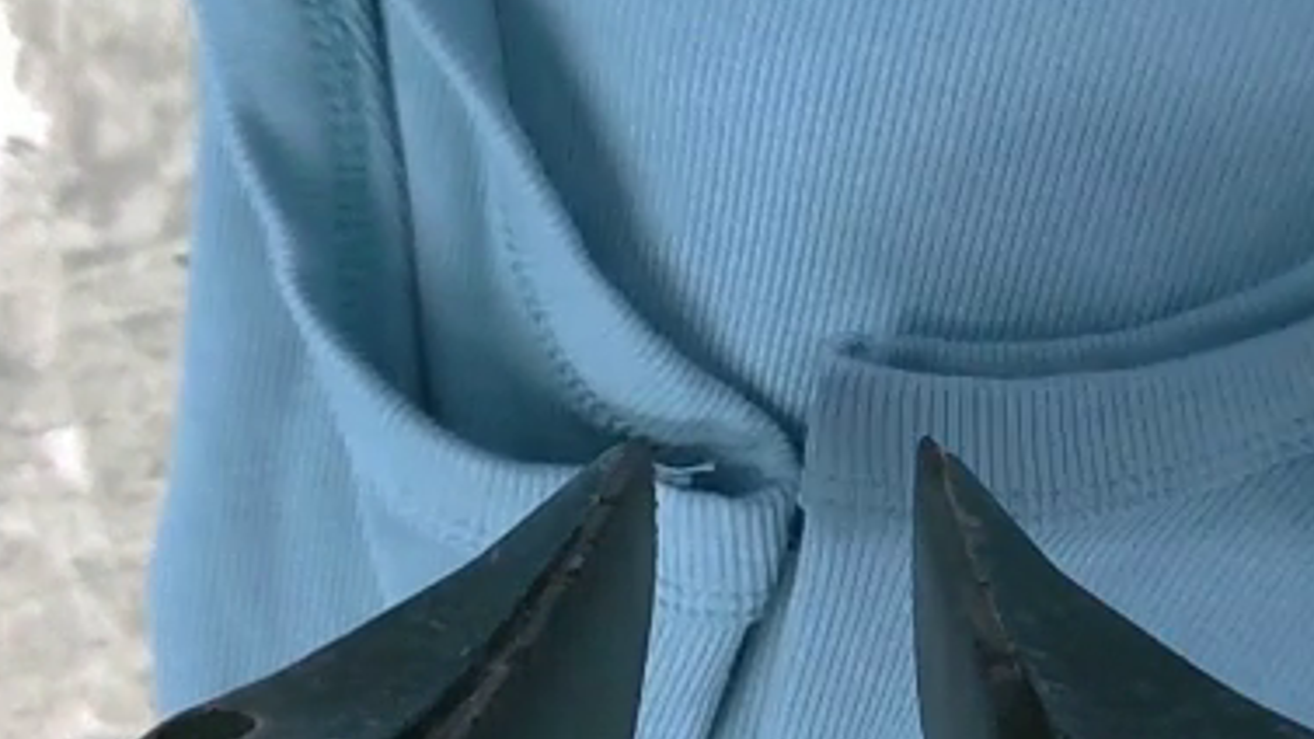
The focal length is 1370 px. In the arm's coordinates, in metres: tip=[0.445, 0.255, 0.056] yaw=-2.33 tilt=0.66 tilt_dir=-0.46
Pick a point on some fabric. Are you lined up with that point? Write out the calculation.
Fabric: at (1221, 74)
Going straight down, the gripper lands at: (839, 399)
Offset right in the picture ≈ 0.046 m
Offset up in the picture ≈ 0.042 m
Picture right, in the arm's axes = (cos(yaw), sin(yaw)) = (cos(-2.33), sin(-2.33)) = (-0.688, -0.725)
Picture up, in the arm's axes = (-sin(yaw), cos(yaw)) = (0.725, -0.688)
Move = offset right × picture right + offset up × picture up = 0.046 × (-0.688, -0.725) + 0.042 × (0.725, -0.688) = (-0.001, -0.062) m
Target = tip + move = (0.445, 0.255) + (-0.001, -0.062) = (0.444, 0.193) m
Distance to move = √((-0.001)² + (-0.062)²) = 0.062 m
Lined up (within 0.02 m)? 0.062 ≥ 0.02, so no
